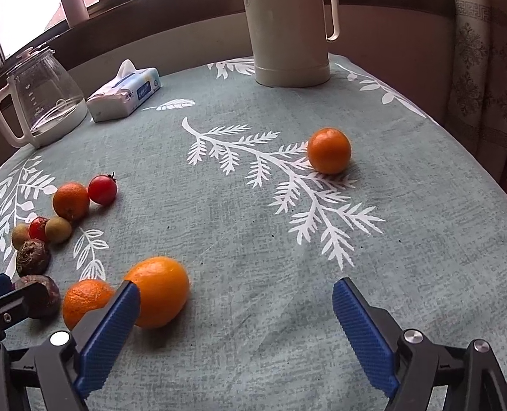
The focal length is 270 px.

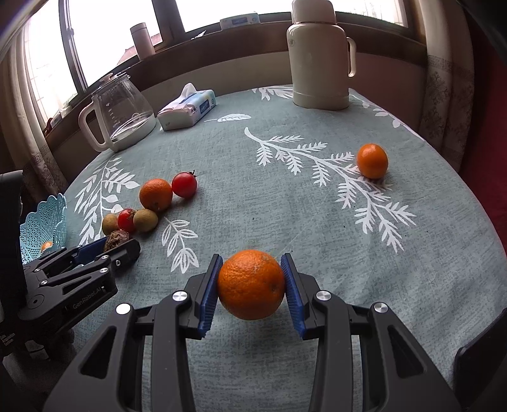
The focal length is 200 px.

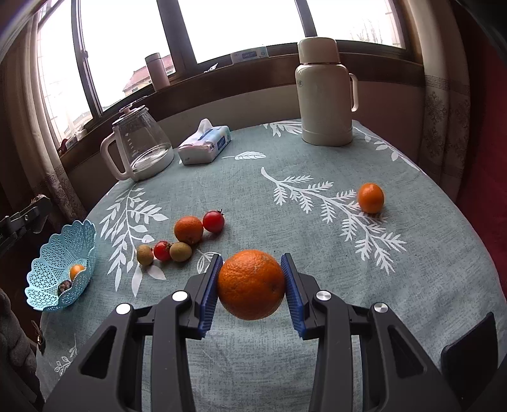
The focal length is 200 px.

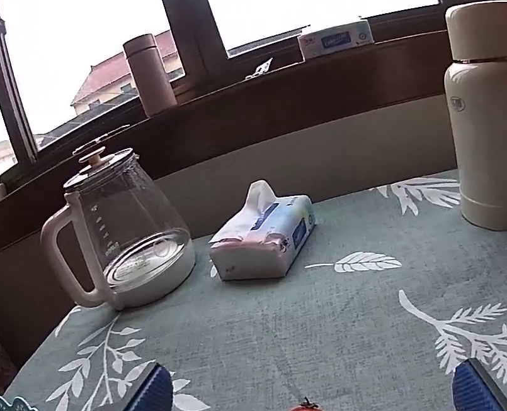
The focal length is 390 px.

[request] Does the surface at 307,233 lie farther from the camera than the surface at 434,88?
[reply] No.
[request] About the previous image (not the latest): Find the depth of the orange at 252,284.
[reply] 3.5 inches.
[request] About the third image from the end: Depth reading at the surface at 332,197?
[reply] 6.9 inches.
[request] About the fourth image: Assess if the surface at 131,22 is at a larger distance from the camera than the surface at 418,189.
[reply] Yes.
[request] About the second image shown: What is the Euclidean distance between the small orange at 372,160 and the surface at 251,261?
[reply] 6.5 inches.
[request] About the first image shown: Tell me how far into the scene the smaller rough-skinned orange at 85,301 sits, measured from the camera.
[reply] 4.9 inches.
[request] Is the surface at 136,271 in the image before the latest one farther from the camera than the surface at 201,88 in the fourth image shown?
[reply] No.
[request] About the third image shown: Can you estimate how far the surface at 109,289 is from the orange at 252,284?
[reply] 10.2 inches.
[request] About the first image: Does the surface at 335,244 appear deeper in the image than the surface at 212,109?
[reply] No.
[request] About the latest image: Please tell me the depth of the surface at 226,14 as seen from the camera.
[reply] 30.8 inches.
